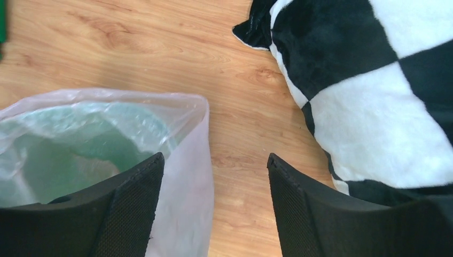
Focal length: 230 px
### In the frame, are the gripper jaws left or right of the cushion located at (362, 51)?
left

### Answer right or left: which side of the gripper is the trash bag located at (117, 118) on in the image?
left

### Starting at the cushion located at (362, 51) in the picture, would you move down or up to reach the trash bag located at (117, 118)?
down

